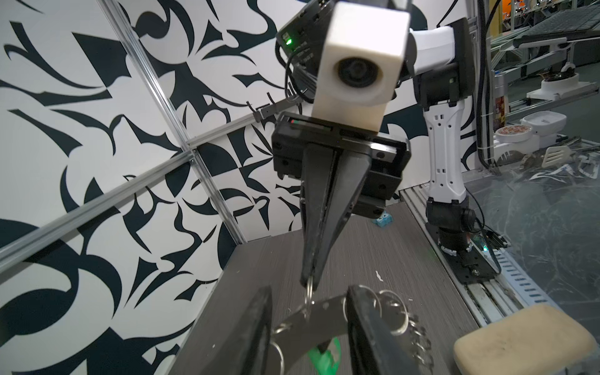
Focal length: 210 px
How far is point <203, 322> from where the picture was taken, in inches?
~24.7 in
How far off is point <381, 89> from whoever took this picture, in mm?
~93 mm
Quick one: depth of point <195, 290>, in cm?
~70.2 cm
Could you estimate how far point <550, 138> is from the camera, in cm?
~71.1 cm
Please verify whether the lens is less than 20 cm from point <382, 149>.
yes
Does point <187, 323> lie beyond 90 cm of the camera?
no
